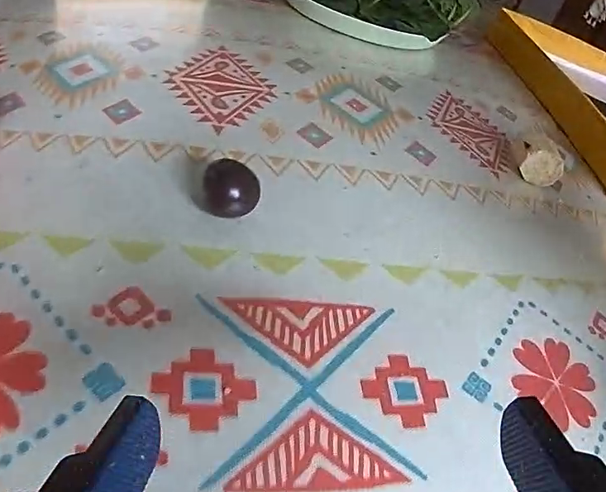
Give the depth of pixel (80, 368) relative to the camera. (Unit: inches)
6.5
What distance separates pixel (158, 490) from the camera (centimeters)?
14.4
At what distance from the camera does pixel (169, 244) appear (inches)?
8.4
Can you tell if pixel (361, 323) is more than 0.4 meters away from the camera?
No
